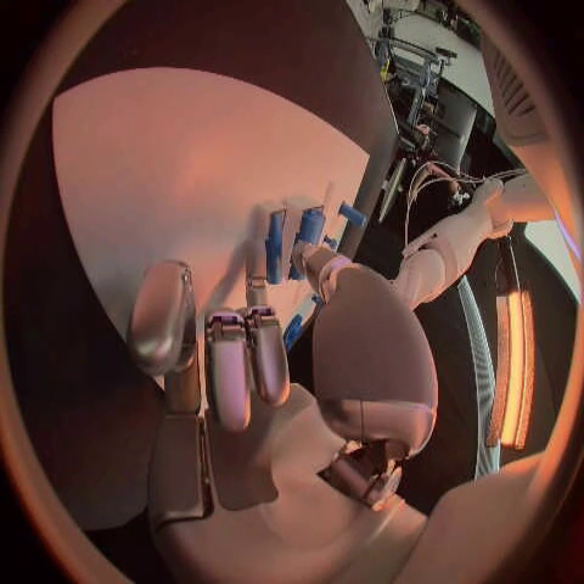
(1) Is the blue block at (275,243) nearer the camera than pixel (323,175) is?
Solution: Yes
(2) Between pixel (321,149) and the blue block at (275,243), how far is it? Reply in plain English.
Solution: Looks like 9.5cm.
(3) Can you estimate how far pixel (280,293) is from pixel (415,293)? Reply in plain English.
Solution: Roughly 25.6cm.
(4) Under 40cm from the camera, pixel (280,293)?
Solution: Yes
